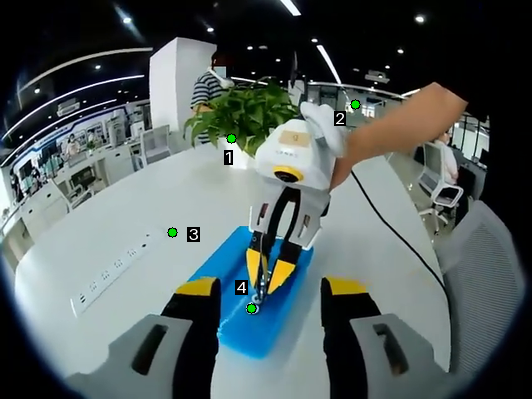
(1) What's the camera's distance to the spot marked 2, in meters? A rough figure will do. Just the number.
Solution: 4.78
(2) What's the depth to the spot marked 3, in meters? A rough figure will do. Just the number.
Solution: 0.34
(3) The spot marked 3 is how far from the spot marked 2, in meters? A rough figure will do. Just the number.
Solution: 6.33
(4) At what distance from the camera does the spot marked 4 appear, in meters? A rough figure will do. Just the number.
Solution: 0.20
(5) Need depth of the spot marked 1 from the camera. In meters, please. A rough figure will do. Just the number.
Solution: 0.48
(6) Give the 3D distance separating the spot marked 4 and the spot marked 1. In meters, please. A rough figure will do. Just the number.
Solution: 0.44
